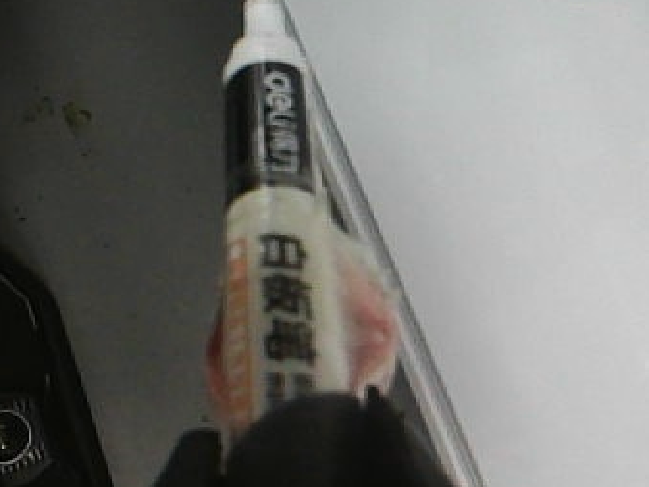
**From the camera, how far is pixel (x=488, y=368)? [centimetres] Answer in JSON.**
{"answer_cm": 39.8}

**Depth of pixel (x=143, y=466) from the viewer? [centimetres] Answer in JSON.**
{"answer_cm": 106.6}

**Can you see whether pixel (x=95, y=158) or pixel (x=222, y=345) is farther from the camera? Answer in JSON.**
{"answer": "pixel (x=95, y=158)"}

**Give me the range from the camera to pixel (x=35, y=16). [centimetres] Answer in JSON.**
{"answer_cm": 116.8}

**Given 70 centimeters, is pixel (x=135, y=457) nearer the camera than that? Answer in JSON.**
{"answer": false}

